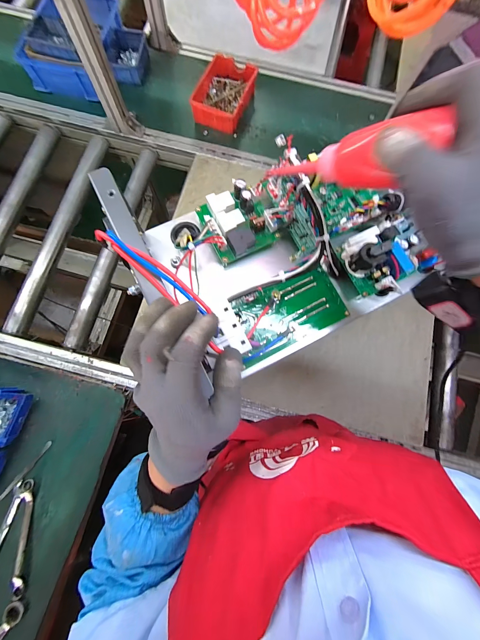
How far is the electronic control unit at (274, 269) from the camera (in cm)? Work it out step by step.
Edge pixels: (107, 233), (426, 247)
True span across the line of sight ≈ 38.1 cm
Apparent span = sqrt((426 - 107)^2 + (247 - 233)^2) = 319 px
Focal length ≈ 260 px
Depth = focal length * true span / apparent span = 260 * 38.1 / 319 = 31.1 cm
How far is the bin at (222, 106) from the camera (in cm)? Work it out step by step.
Edge pixels: (232, 58), (199, 124)
True span across the line of sight ≈ 21.3 cm
Apparent span = sqrt((232 - 199)^2 + (124 - 58)^2) = 74 px
Depth = focal length * true span / apparent span = 260 * 21.3 / 74 = 74.8 cm
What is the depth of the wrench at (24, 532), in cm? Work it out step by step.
Edge pixels: (28, 479), (17, 600)
True span across the line of sight ≈ 22.7 cm
Apparent span = sqrt((28 - 17)^2 + (600 - 479)^2) = 121 px
Depth = focal length * true span / apparent span = 260 * 22.7 / 121 = 48.8 cm
